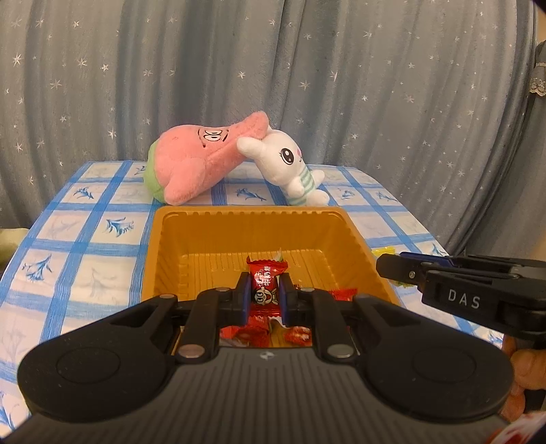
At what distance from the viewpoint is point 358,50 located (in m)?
0.576

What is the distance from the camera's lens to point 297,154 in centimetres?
42.9

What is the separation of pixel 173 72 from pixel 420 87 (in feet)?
2.390

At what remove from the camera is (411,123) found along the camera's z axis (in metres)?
0.698

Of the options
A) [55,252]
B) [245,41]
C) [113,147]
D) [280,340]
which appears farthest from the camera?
[113,147]

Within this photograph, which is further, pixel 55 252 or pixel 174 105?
pixel 174 105

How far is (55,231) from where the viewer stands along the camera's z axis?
1.049 ft

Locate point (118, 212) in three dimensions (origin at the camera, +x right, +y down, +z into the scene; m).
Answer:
(-0.260, -0.006, 0.394)

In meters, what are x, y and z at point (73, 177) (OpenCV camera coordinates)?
(-0.450, -0.091, 0.463)

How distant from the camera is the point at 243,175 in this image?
0.568 meters

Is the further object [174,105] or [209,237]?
[174,105]

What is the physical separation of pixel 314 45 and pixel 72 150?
706mm

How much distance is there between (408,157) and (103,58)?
3.147 feet

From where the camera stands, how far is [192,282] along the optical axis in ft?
1.005

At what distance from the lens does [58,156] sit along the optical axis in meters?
0.534

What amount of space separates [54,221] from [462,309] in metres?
0.541

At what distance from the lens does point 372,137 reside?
746mm
